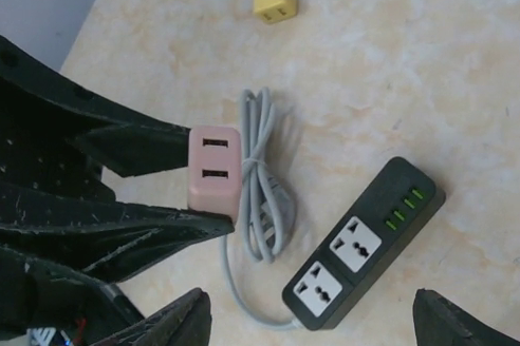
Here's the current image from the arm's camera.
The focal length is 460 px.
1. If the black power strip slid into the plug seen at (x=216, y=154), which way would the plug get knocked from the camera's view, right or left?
left
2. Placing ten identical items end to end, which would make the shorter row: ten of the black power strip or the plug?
the plug
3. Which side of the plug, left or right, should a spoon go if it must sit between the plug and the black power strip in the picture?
right
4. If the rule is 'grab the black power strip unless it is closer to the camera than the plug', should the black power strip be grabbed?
yes
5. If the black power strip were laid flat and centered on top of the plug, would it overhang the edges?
yes
